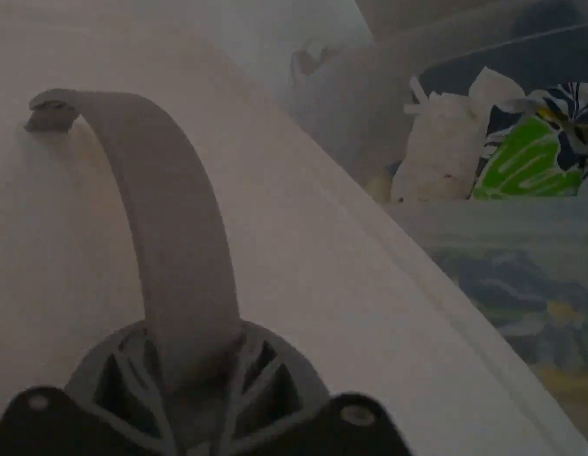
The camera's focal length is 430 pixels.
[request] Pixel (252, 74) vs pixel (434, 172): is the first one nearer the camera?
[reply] nope
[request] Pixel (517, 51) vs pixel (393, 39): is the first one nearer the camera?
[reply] yep
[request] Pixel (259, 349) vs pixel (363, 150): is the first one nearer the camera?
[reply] yep
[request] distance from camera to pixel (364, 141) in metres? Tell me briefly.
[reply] The image puts pixel (364, 141) at a depth of 0.815m.
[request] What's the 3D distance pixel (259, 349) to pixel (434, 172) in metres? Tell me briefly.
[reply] Between pixel (259, 349) and pixel (434, 172), the distance is 0.370m.
